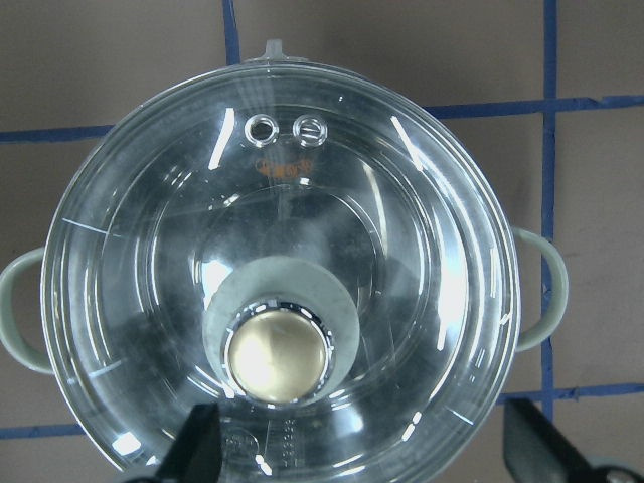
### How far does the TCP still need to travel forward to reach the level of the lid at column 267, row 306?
Something like 25 mm.

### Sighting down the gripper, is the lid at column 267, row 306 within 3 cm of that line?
No

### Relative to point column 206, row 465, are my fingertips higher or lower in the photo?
In the photo, the fingertips appear higher than point column 206, row 465.

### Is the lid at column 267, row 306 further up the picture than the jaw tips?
Yes.

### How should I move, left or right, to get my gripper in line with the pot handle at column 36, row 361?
Left, I think.

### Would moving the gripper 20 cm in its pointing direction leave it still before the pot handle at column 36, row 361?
No

